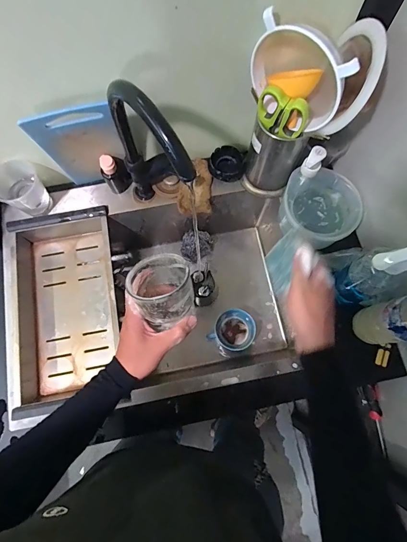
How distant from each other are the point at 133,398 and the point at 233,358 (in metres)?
0.297

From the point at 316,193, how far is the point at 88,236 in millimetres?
491

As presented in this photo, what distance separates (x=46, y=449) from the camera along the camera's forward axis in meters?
0.382

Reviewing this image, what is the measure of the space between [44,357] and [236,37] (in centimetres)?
67.8

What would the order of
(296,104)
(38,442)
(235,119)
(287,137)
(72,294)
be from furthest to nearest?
(72,294), (235,119), (287,137), (296,104), (38,442)

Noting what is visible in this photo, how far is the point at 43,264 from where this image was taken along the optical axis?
68.3cm

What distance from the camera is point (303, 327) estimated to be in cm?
37.9

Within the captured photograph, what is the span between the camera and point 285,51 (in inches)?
18.49

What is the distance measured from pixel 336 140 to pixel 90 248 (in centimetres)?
54.9

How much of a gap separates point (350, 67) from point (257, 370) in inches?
18.89

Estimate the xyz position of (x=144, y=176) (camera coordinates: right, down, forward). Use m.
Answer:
(-0.114, -0.183, 0.603)

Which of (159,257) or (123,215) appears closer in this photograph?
(159,257)

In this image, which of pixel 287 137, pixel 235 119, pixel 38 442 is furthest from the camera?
pixel 235 119

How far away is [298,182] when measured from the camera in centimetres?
58.3

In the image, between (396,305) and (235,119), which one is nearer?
(396,305)

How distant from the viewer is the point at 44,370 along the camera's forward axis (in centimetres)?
62.1

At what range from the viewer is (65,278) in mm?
674

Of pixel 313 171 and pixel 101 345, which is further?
pixel 101 345

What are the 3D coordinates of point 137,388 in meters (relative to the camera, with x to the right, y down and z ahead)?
(-0.118, 0.212, 0.566)

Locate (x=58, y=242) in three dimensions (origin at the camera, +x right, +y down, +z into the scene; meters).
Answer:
(-0.320, -0.063, 0.693)

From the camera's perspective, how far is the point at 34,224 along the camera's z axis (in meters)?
0.650

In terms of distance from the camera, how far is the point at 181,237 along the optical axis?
32.23 inches

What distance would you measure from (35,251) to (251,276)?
0.515 meters
